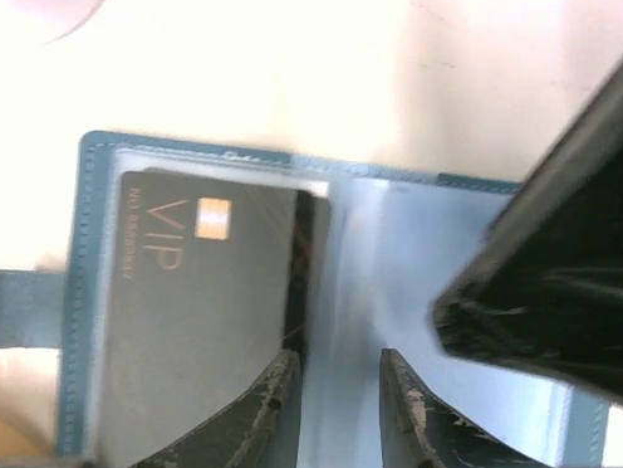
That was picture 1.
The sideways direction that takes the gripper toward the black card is left.
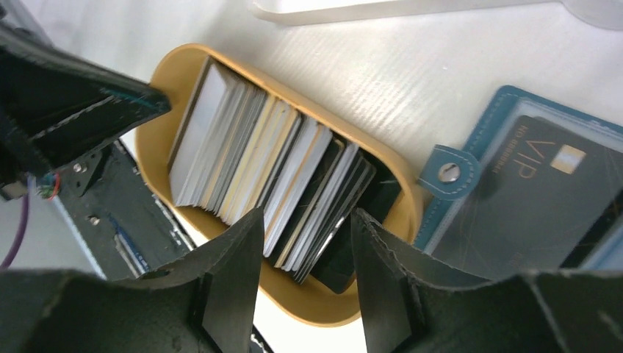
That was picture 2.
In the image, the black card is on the right.
